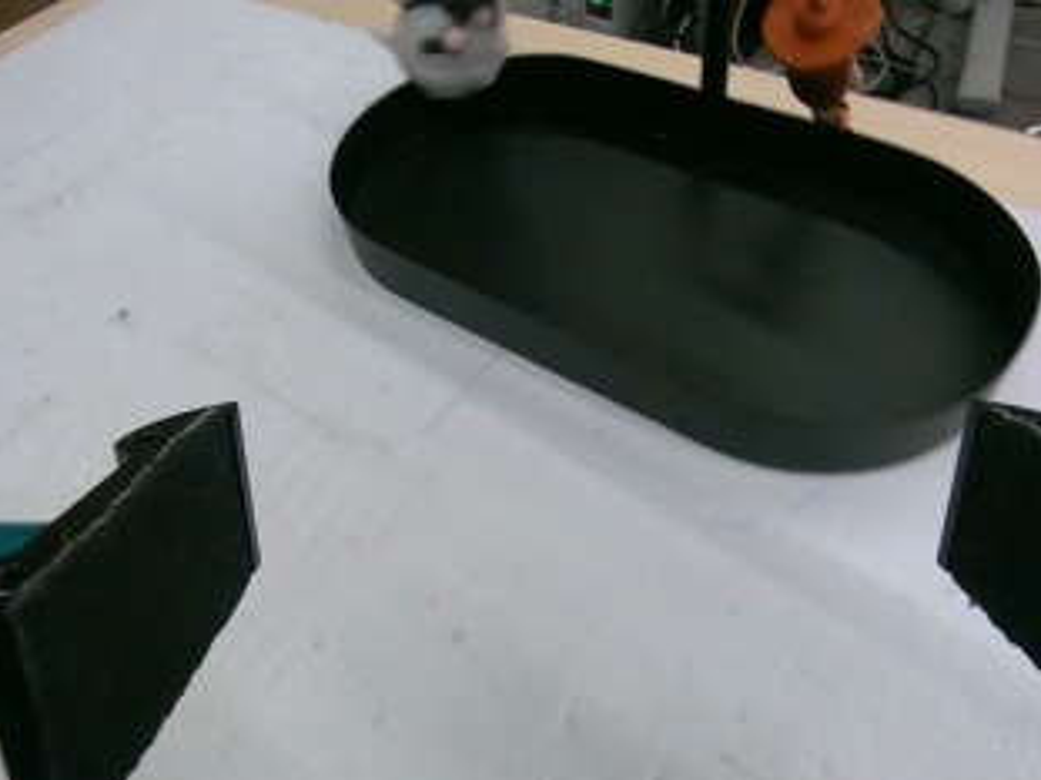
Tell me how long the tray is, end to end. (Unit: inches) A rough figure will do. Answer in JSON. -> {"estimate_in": 12}
